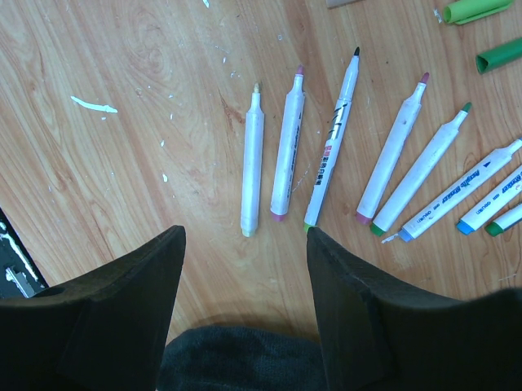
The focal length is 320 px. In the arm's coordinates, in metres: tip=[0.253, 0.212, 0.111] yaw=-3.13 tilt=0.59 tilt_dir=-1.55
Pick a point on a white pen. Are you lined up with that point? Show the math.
White pen: pixel (254, 121)
Spot straight below the gripper: (250, 187)
Error right in the picture ~ 0.004 m
Error up in the picture ~ 0.047 m
Picture right, in the arm's axes = (cos(yaw), sin(yaw)) = (cos(-3.13), sin(-3.13)) = (-1.000, -0.012)
Picture up, in the arm's axes = (-sin(yaw), cos(yaw)) = (0.012, -1.000)
Move = error right * picture right + error up * picture up = 0.004 * (-1.000, -0.012) + 0.047 * (0.012, -1.000) = (-0.003, -0.047) m
Target = tip + move = (0.253, 0.212) + (-0.003, -0.047) = (0.250, 0.165) m
Distance to move = sqrt((-0.003)**2 + (-0.047)**2) = 0.047 m
Lined up (within 0.02 m)? 0.047 >= 0.02, so no
